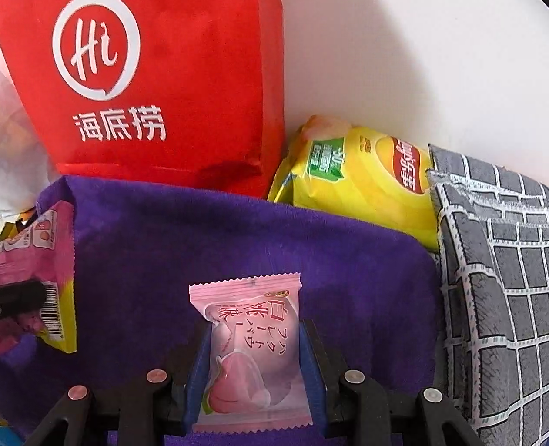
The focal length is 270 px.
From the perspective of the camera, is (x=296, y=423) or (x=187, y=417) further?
(x=296, y=423)

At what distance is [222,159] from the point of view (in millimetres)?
172

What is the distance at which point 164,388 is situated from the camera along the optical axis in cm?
6.1

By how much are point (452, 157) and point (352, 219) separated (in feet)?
0.40

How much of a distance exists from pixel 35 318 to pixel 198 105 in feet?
0.54

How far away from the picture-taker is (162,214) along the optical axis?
0.20m

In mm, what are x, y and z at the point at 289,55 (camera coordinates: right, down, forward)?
(16, -156, 214)

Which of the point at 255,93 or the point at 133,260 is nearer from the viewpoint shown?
the point at 255,93

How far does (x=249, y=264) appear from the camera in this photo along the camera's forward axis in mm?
181

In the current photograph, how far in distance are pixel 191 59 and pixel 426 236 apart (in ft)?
0.65

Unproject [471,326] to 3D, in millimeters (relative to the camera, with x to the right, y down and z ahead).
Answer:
(107, 50, 106)

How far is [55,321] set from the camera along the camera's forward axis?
0.367 ft

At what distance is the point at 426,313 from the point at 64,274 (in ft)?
0.74

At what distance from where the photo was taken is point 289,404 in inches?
3.39

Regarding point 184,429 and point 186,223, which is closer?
point 184,429

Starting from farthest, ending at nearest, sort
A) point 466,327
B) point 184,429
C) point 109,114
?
1. point 109,114
2. point 466,327
3. point 184,429

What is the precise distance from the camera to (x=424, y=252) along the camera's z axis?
6.33 inches

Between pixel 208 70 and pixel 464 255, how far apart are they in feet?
0.58

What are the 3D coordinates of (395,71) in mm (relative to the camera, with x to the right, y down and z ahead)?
(114, -145, 204)

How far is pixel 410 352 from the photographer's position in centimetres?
12.2

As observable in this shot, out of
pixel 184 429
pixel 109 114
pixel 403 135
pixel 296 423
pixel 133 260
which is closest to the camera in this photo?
pixel 184 429

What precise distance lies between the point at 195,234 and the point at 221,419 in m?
0.14

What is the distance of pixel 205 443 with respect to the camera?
0.346 feet
